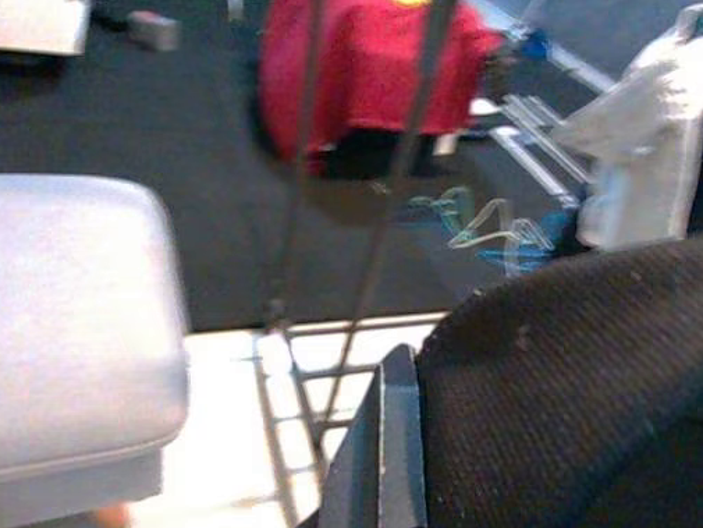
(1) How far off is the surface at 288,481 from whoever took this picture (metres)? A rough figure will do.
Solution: The depth is 1.01 metres.
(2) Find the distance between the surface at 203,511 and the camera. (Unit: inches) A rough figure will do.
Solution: It's roughly 37 inches from the lens.
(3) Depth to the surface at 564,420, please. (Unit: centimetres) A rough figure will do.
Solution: Estimated at 6 centimetres.
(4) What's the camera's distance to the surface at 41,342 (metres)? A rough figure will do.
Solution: I'd estimate 0.68 metres.
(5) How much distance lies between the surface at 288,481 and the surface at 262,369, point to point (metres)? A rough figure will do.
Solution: It comes to 0.26 metres.
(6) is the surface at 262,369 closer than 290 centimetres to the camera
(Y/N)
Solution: Y
